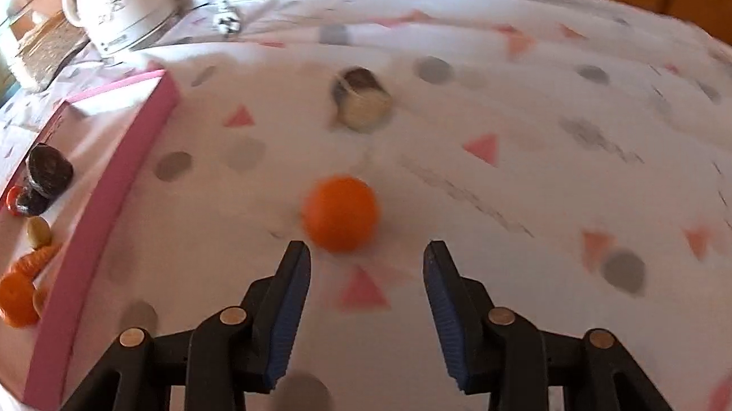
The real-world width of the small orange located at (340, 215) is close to 37 millimetres.
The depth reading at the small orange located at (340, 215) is 160 millimetres.
